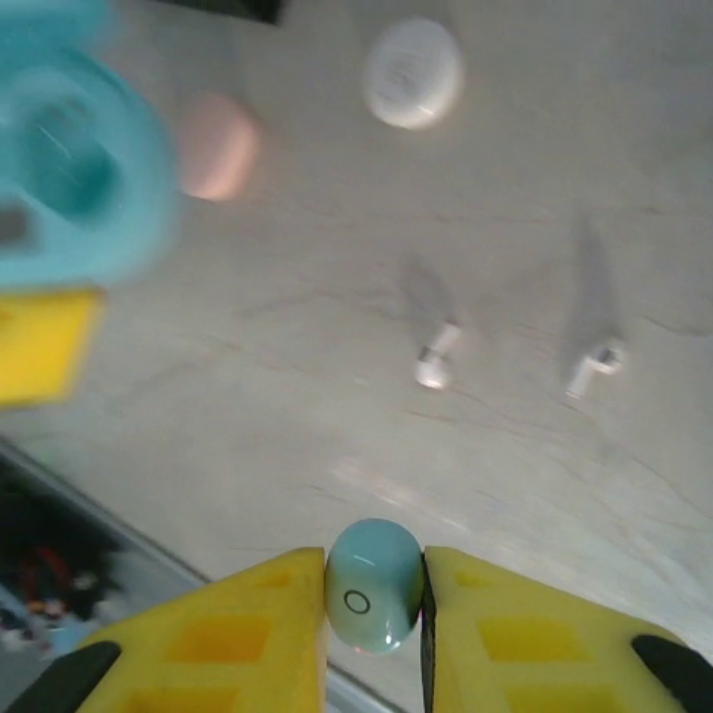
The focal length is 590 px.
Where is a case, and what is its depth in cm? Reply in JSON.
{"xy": [31, 165], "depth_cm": 9.9}
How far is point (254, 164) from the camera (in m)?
0.345
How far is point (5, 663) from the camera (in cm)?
50.0
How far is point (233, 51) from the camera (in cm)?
34.9
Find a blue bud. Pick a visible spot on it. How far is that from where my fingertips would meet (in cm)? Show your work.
Where the fingertips would meet: at (373, 578), depth ≈ 9.3 cm
Blue bud: at (372, 599), depth ≈ 8.2 cm
Ahead = object depth - fingertip depth = 8.2 - 9.3 = -1.1 cm
Right of the fingertips ≈ 0.0 cm
Down from the fingertips ≈ -0.1 cm
Distance = √(ahead² + right² + down²) = √((-1.1)² + 0.0² + (-0.1)²) = 1.1 cm
